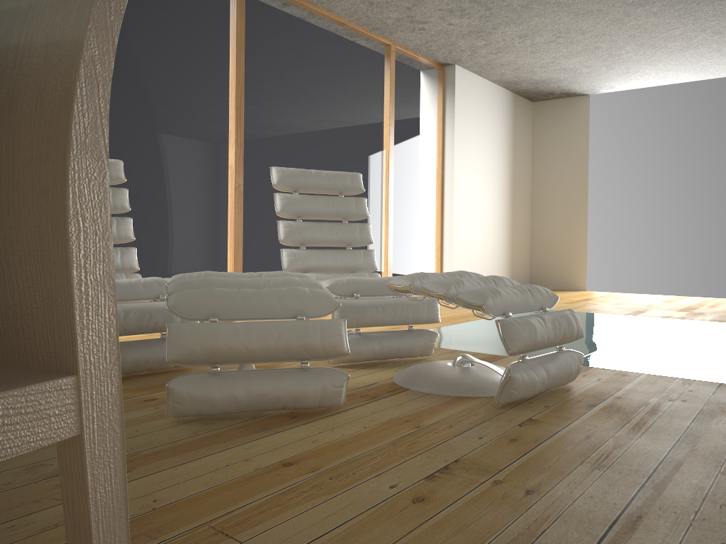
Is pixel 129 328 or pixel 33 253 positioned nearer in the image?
pixel 33 253

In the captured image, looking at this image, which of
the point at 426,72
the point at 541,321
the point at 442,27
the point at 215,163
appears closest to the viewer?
the point at 541,321

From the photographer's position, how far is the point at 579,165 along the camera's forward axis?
7.90m

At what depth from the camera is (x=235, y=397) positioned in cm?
190

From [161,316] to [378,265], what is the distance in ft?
11.2

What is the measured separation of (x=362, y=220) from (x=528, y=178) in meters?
3.46

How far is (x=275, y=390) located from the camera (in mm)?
1944

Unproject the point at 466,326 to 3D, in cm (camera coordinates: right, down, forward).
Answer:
(71, 50, 427)

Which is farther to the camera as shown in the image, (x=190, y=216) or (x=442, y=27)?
(x=442, y=27)

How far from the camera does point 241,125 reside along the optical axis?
4.40 metres

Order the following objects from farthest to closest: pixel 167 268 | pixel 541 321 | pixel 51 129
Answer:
pixel 167 268 → pixel 541 321 → pixel 51 129

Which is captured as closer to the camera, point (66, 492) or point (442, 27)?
point (66, 492)

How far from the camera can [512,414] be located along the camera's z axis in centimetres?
205

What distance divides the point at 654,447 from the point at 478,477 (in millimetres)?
582

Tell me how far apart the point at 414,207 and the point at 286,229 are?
10.2 feet

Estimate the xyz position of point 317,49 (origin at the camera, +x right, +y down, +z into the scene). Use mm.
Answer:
(-368, -1638, 5061)

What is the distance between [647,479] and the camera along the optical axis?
1.48 metres

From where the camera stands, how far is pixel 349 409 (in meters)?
2.07

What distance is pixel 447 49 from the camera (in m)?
6.08

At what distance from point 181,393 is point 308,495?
26.0 inches

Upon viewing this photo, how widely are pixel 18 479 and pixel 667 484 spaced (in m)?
1.49

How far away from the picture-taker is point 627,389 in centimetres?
241

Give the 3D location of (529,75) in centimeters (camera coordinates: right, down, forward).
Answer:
(185, -197, 697)
